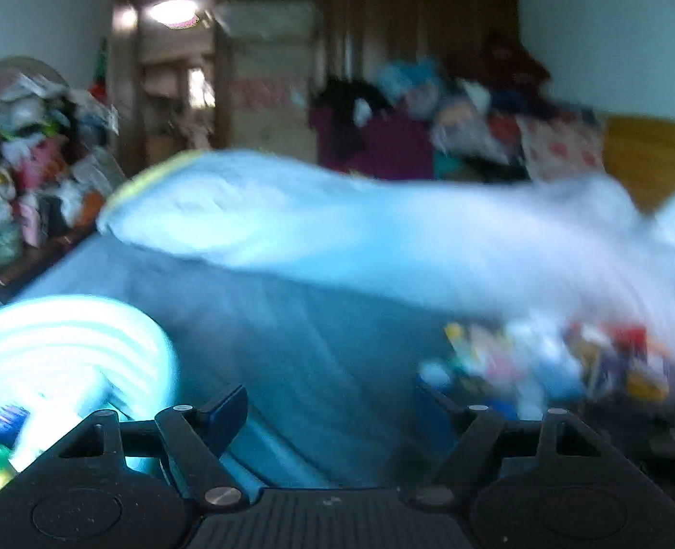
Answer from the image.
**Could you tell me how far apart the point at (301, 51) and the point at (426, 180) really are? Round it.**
0.9 m

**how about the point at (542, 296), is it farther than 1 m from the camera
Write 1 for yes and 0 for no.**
0

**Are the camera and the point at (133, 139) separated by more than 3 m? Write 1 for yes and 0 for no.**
0

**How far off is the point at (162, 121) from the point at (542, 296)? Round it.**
3.1 m

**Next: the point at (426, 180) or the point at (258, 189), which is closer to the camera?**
the point at (258, 189)

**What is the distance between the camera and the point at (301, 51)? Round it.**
1.6 m

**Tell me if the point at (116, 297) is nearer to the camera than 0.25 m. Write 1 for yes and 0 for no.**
0

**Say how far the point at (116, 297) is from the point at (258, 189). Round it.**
0.4 m

